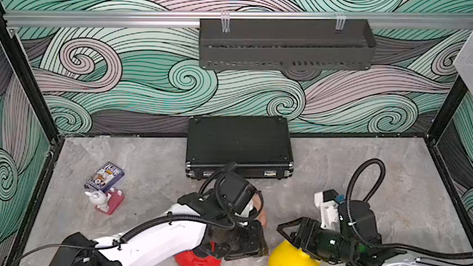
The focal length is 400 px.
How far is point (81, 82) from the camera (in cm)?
115.3
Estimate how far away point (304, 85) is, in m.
1.158
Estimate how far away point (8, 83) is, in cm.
103.7
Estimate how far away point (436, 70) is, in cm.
110.7
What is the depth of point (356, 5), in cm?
96.4
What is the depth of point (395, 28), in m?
1.017
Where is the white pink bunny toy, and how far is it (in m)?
(107, 202), 1.028 m
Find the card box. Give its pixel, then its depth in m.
(104, 178), 1.108 m
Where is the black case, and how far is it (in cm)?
(261, 146), 114.9 cm
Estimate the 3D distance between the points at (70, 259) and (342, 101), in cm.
94.1
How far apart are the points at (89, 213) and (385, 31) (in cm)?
89.6
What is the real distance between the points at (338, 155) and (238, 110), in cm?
32.7
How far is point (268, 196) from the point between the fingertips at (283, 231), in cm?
19.4
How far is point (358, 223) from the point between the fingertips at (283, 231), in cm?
22.7
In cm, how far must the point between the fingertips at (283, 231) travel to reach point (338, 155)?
40.0
